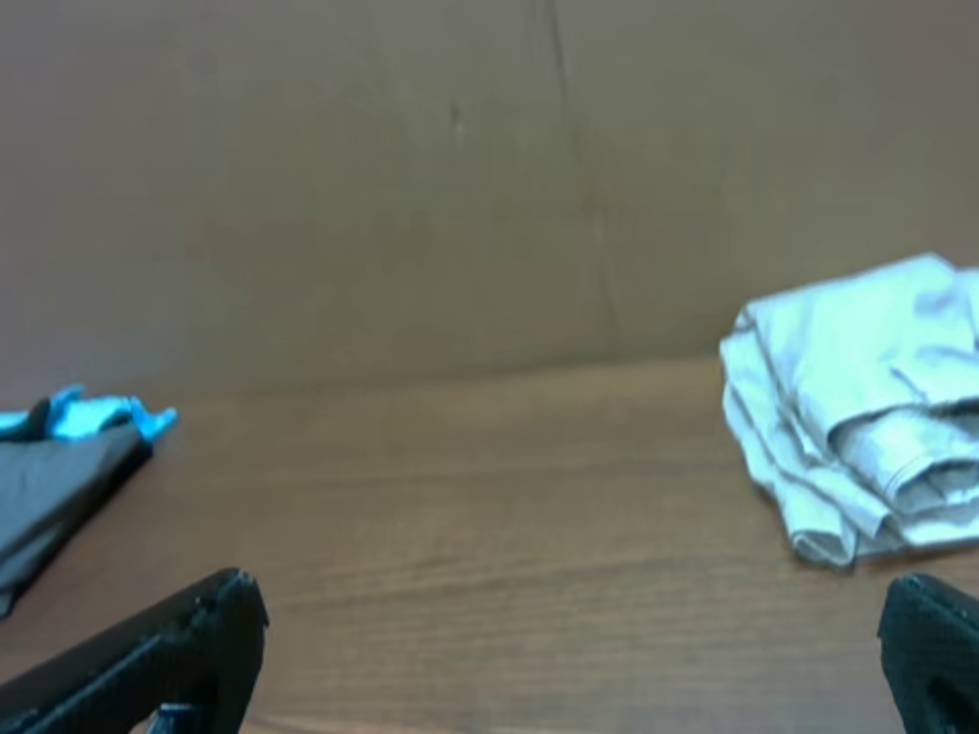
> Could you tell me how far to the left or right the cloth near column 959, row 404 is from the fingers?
Looks like 24.5 centimetres right.
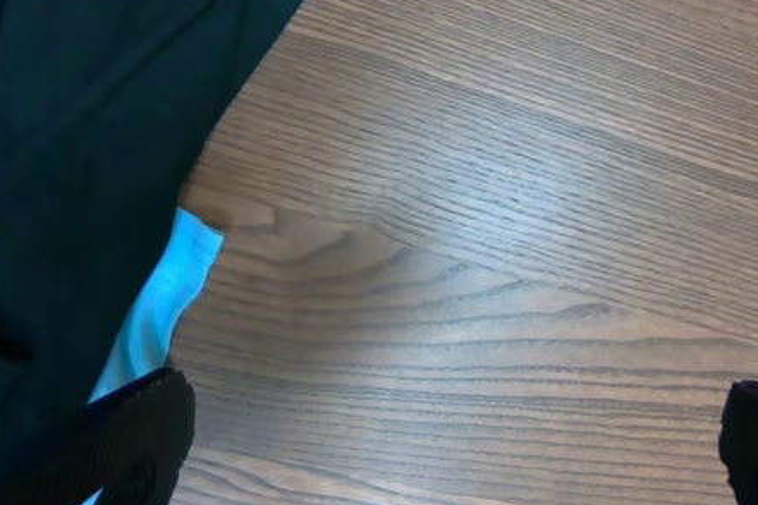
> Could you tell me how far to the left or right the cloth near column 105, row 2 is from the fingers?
Looks like 15.8 centimetres left.
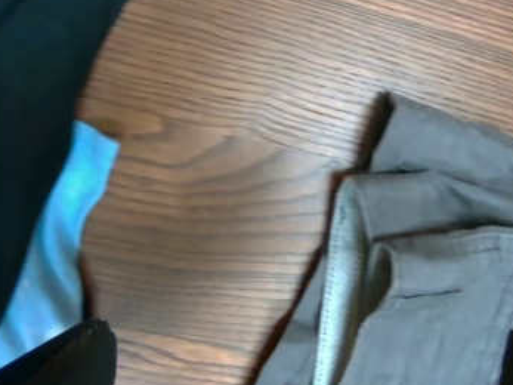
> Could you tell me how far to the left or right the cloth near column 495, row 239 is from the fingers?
Looks like 10.5 centimetres right.
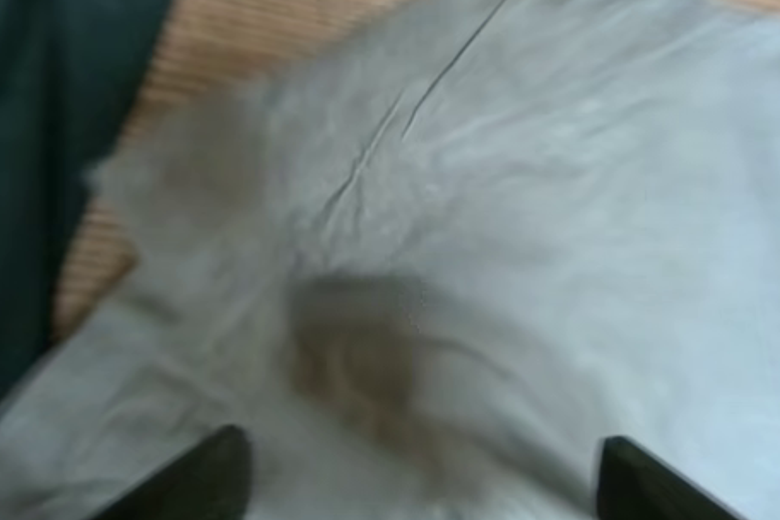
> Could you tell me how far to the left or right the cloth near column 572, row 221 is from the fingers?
Looks like 5.0 centimetres right.
